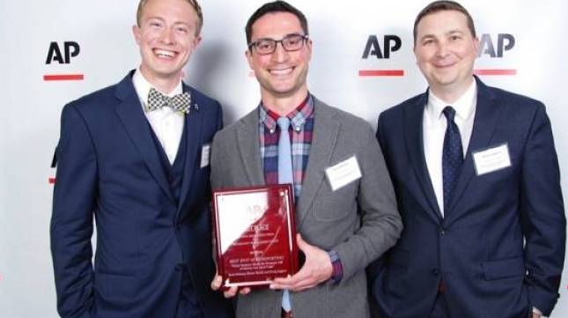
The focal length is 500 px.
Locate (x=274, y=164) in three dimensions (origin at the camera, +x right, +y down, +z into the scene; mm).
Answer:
(-30, 17, 1573)

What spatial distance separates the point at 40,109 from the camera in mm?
2244

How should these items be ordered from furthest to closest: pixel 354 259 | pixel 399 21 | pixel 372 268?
pixel 399 21 → pixel 372 268 → pixel 354 259

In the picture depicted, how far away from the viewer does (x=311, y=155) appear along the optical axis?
1.52 metres

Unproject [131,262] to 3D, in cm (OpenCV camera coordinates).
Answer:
(-48, 32, 157)

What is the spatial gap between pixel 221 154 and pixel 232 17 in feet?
2.60

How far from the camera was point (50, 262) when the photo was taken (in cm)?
232

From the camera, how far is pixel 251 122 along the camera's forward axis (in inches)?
64.8

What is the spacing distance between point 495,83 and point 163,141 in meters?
1.41

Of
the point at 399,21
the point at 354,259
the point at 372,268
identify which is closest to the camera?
the point at 354,259

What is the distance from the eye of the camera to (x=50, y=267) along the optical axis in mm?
2317

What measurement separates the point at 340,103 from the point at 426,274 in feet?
2.89

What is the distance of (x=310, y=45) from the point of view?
1.66m

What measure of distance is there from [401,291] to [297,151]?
1.93ft

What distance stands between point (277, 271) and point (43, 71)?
58.4 inches

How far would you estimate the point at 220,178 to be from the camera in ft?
5.49

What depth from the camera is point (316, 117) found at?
62.3 inches

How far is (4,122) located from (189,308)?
128 cm

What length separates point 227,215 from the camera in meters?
1.42

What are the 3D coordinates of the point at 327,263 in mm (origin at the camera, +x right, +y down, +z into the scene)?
(125, 302, 1450)

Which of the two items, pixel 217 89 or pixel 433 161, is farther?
pixel 217 89

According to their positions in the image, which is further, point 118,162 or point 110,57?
point 110,57
